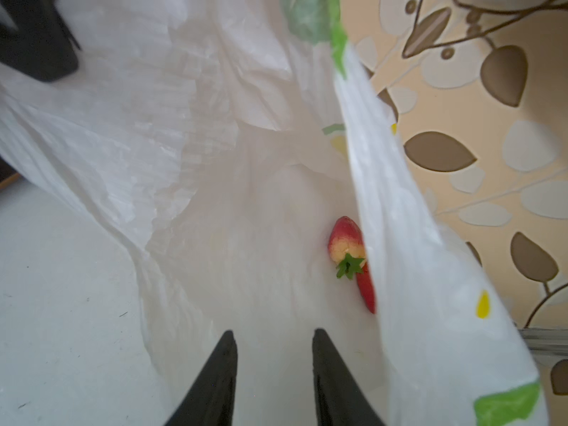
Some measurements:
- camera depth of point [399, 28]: 39.4 cm.
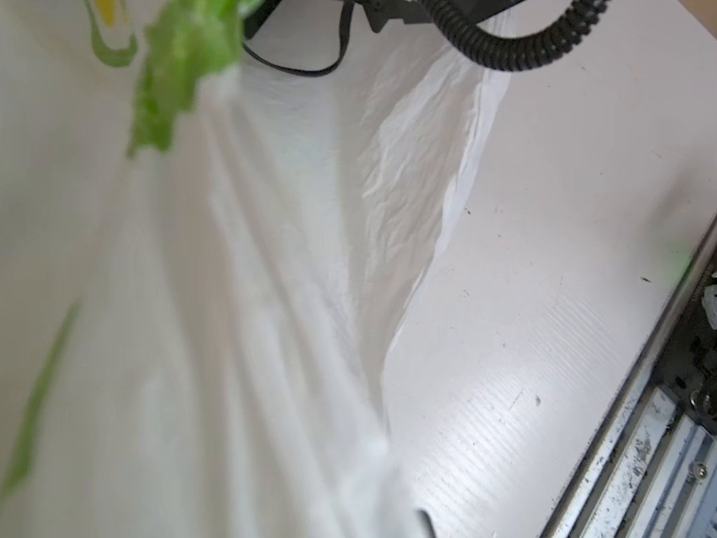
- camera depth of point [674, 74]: 43.8 cm.
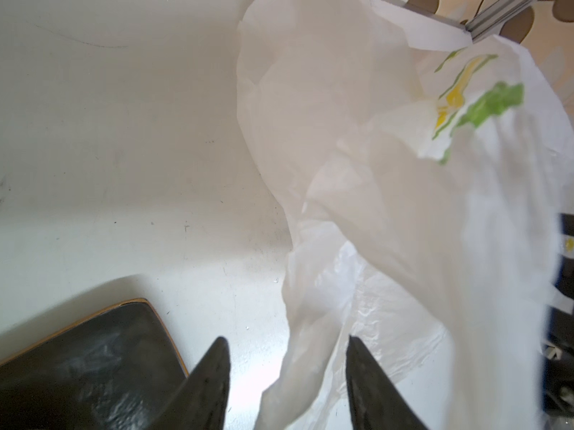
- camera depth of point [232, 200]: 25.2 cm.
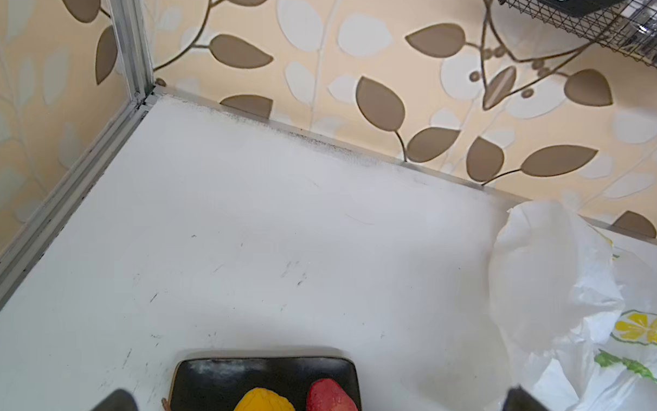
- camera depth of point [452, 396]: 45.5 cm.
